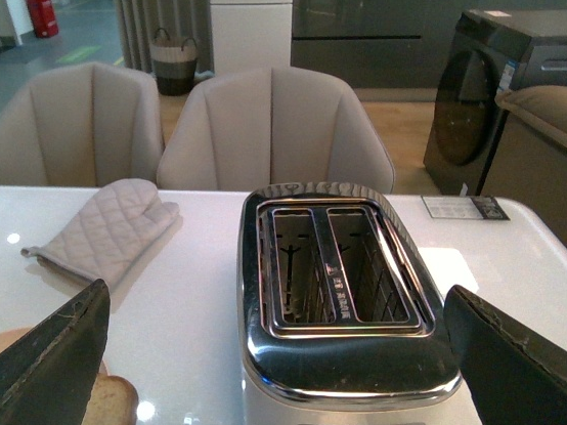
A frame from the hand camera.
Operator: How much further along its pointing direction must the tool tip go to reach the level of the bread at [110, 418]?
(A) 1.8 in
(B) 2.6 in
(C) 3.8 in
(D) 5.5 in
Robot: (D) 5.5 in
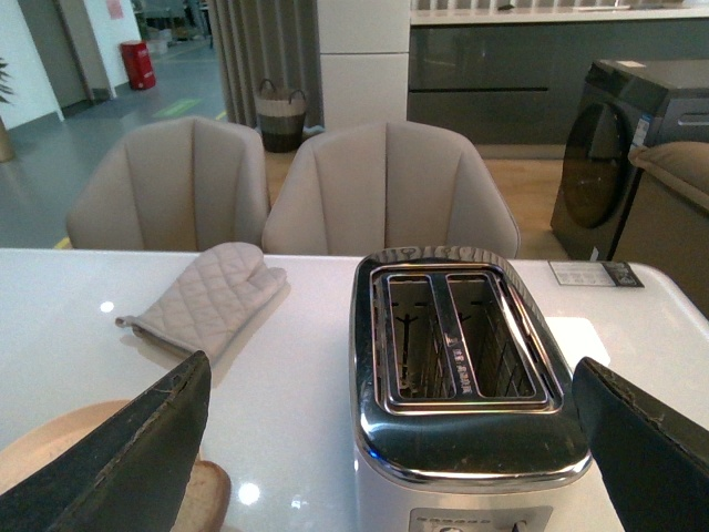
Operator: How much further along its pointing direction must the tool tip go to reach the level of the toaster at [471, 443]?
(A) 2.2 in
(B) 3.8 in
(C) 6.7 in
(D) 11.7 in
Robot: (B) 3.8 in
